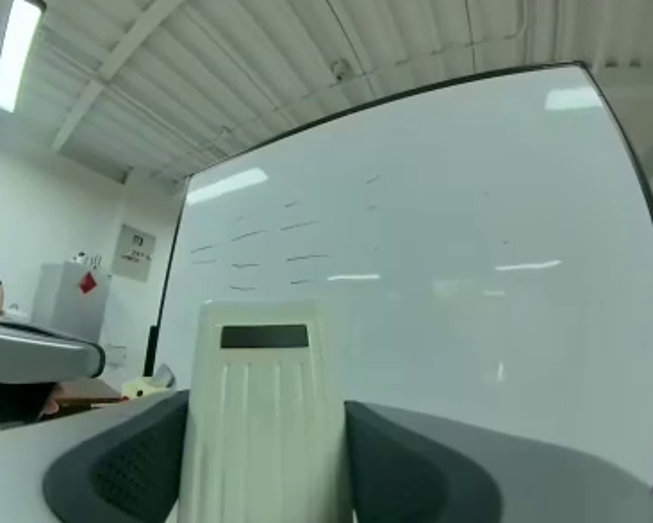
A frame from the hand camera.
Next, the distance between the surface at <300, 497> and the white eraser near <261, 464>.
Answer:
16 millimeters
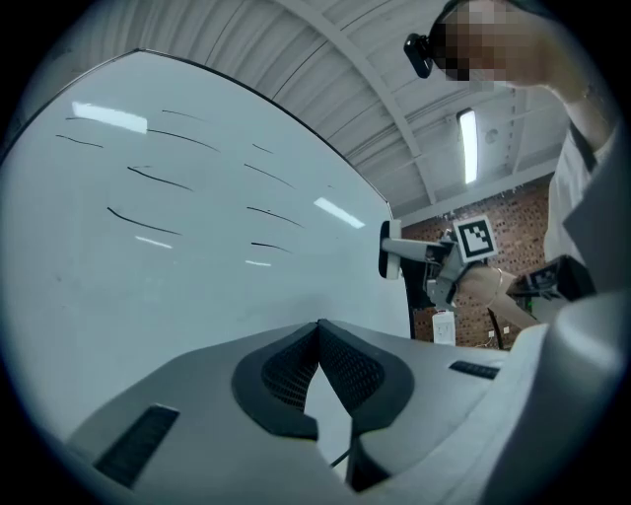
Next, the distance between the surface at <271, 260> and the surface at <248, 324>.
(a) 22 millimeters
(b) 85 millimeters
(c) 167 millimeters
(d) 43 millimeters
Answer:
b
